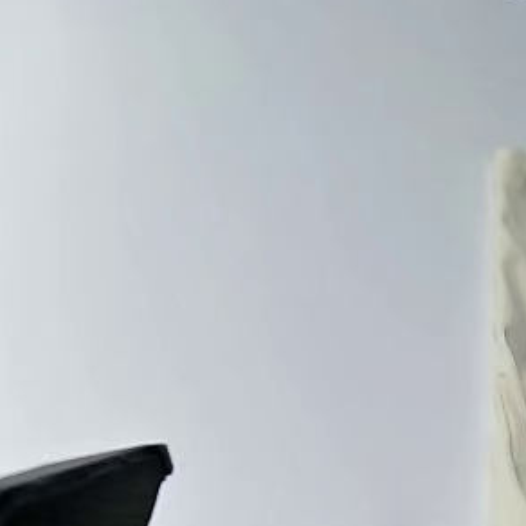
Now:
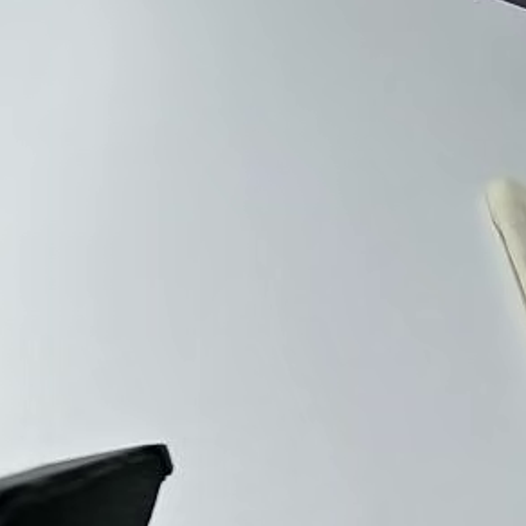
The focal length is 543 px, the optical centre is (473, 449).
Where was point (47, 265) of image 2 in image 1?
[11, 325]
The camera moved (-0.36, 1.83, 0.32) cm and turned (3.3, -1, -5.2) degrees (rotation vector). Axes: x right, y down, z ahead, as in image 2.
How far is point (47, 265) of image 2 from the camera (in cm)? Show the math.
In image 1: (11, 325)
Lens distortion: small
Without the rotation = (11, 325) rotated by (-3.3, 1, 5.2) degrees = (44, 319)
Shift in y = 319 − 265 = 54 px
Pixels from centre = 319 − 449 = -130 px
Depth = (focal length × move down − pixels from centre × move ahead) ÷ shift = (543 × 1.83 − (-130) × 0.32) ÷ 54 = (993.69 − (-41.6)) ÷ 54 = 1035.29 ÷ 54 = 19.2 cm
